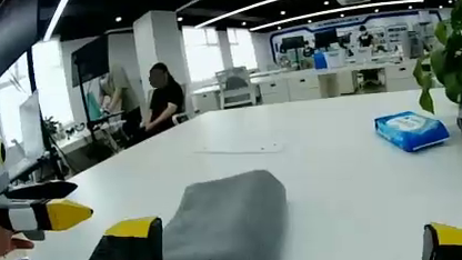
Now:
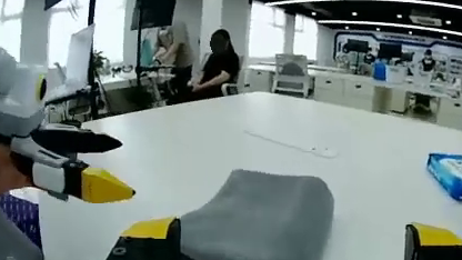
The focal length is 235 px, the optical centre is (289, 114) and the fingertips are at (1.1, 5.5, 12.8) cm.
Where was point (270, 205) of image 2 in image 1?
[223, 205]
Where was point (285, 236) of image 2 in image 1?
[242, 228]
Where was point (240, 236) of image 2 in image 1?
[201, 239]
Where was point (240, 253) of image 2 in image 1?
[203, 253]
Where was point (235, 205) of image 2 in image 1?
[193, 214]
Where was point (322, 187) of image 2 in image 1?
[269, 177]
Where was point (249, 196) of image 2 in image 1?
[204, 203]
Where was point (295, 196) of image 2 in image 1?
[245, 191]
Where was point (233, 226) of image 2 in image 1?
[194, 232]
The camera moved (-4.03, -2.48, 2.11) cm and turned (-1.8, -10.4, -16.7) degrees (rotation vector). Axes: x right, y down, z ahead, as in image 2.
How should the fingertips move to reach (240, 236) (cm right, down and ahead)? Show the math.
Same point in image 1: (201, 239)
Lens distortion: noticeable, but triangulation still works here
With the camera's turn undone = (201, 239) rotated by (1.8, 10.4, 16.7) degrees = (219, 200)
Shift in y = 200 - 236 = -36 px
Pixels from centre = 200 - 114 = 86 px
Depth = (focal length * move down - pixels from centre * move ahead) / shift = (235 * (-2.48) - 86 * 2.11) / (-36) = (-582.8 - 181.46) / (-36) = -764.26 / (-36) = 21.2 cm
Right of the camera: about -5.0 cm
Down from the camera: about 12.4 cm
From the fingertips = (right, down, depth) - fingertips = (-5.0, 12.4, 21.2) - (1.1, 5.5, 12.8) = (-6.1, 6.9, 8.4) cm
If I closed now, would that point be between the fingertips? no
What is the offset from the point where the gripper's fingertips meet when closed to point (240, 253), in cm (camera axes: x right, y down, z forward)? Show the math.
Same point in image 1: (203, 253)
Lens distortion: noticeable, but triangulation still works here
With the camera's turn undone = (203, 253) rotated by (1.8, 10.4, 16.7) degrees = (217, 213)
Shift in y = 213 - 253 = -40 px
Pixels from centre = 213 - 114 = 99 px
Depth = (focal length * move down - pixels from centre * move ahead) / shift = (235 * (-2.48) - 99 * 2.11) / (-40) = (-582.8 - 208.89) / (-40) = -791.69 / (-40) = 19.8 cm
Right of the camera: about -4.8 cm
Down from the camera: about 13.7 cm
From the fingertips = (right, down, depth) - fingertips = (-4.8, 13.7, 19.8) - (1.1, 5.5, 12.8) = (-5.9, 8.2, 7.0) cm
If I closed now, would that point be between the fingertips? no
